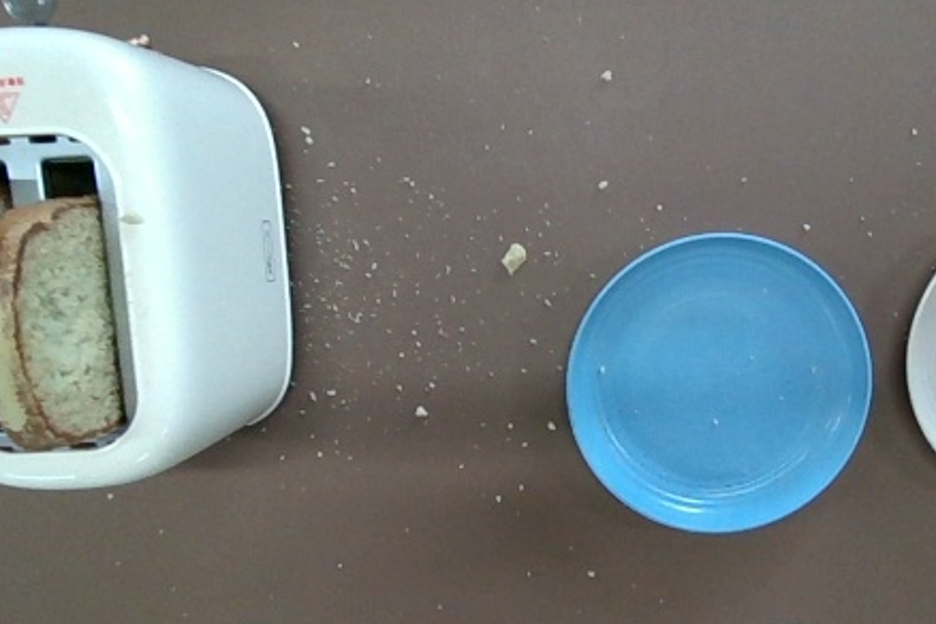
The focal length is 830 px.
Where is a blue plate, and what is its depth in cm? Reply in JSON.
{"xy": [723, 360], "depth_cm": 55.2}
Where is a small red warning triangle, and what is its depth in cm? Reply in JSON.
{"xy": [1, 99], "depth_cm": 37.6}
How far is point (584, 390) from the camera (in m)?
0.543
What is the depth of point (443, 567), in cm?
57.8
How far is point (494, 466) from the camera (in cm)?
56.8
